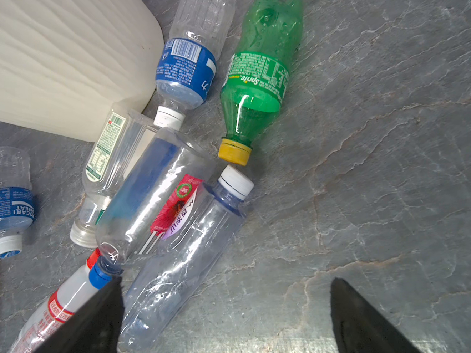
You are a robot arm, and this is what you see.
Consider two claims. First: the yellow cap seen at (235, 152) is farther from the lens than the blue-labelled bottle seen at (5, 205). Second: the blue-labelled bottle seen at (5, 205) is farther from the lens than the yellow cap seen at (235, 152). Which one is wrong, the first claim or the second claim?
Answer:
The first claim.
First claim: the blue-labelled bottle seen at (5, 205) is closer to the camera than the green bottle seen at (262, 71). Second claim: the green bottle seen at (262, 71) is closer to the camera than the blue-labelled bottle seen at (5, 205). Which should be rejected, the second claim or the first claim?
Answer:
The first claim.
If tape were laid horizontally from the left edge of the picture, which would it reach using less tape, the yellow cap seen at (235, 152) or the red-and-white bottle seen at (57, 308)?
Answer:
The red-and-white bottle.
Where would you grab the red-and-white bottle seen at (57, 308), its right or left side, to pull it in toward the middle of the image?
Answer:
Right.
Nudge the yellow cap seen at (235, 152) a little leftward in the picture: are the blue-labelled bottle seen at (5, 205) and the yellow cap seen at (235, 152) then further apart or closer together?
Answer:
Closer together.
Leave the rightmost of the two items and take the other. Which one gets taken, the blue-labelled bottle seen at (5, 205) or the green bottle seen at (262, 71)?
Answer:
The blue-labelled bottle.
